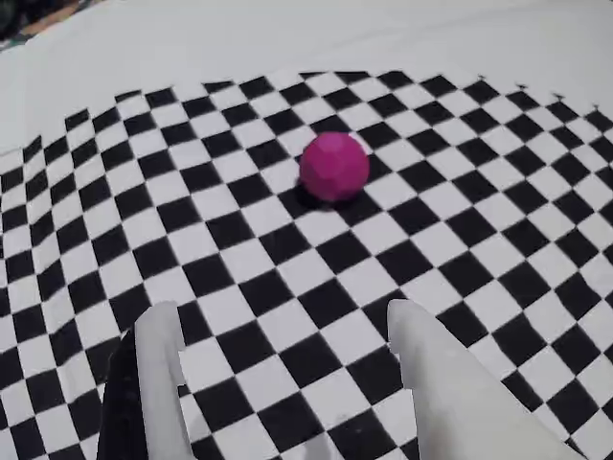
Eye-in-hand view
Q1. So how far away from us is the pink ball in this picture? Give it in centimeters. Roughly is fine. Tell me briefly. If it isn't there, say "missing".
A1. The camera sees the pink ball at a depth of 24 cm.

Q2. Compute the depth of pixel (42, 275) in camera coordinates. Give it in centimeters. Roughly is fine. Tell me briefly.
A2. Pixel (42, 275) sits 23 cm from the camera.

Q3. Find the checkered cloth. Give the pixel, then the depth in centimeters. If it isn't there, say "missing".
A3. (239, 260), 24 cm

